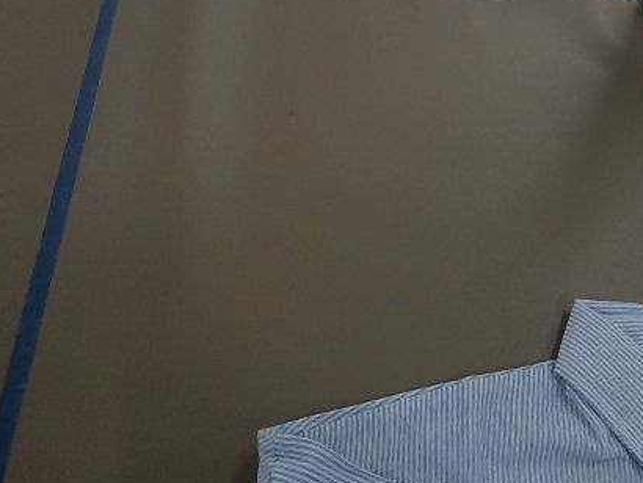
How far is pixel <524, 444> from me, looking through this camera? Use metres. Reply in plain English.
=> I'd say 0.347m.
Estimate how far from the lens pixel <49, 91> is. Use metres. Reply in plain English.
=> That's 0.438m.
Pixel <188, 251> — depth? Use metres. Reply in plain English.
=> Estimated at 0.392m.
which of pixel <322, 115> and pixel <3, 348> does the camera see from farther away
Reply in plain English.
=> Pixel <322, 115> is the farther one.
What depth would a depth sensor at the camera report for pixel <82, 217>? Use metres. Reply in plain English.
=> It's about 0.400m away.
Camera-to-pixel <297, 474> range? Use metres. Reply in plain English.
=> 0.321m or so.
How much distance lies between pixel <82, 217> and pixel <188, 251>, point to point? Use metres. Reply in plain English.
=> Roughly 0.060m.
